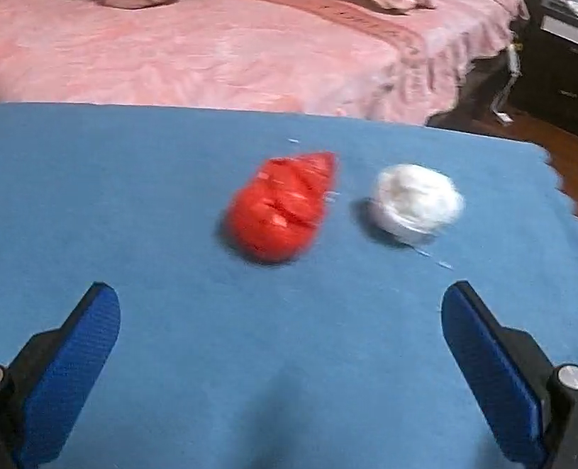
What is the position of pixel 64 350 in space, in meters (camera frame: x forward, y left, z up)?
(0.082, 0.047, -0.026)

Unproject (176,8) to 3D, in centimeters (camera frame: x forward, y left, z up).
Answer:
(78.3, 23.2, 45.7)

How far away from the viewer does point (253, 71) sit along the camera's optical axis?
58.1 cm

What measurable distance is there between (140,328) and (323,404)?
3.94 inches

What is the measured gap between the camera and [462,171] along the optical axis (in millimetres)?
344

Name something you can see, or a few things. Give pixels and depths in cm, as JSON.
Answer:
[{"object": "desk", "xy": [137, 219], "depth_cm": 27.4}, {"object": "bed", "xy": [208, 49], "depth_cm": 61.9}, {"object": "white crumpled wad", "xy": [418, 202], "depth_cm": 25.4}, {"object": "red crumpled wad", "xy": [282, 209], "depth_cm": 23.8}]

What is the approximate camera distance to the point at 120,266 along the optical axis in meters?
0.24

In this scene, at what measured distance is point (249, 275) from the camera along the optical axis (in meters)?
0.25

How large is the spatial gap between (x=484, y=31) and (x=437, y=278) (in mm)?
1234

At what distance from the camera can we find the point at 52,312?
21.4 centimetres

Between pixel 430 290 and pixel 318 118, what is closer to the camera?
pixel 430 290

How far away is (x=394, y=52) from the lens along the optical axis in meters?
0.75

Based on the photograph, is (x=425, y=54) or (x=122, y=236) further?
(x=425, y=54)

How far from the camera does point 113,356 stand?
20.0 centimetres

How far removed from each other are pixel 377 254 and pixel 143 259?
0.466 feet

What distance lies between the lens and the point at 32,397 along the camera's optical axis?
6.7 cm

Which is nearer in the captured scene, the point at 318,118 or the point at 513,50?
the point at 318,118

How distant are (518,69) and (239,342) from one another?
1781mm
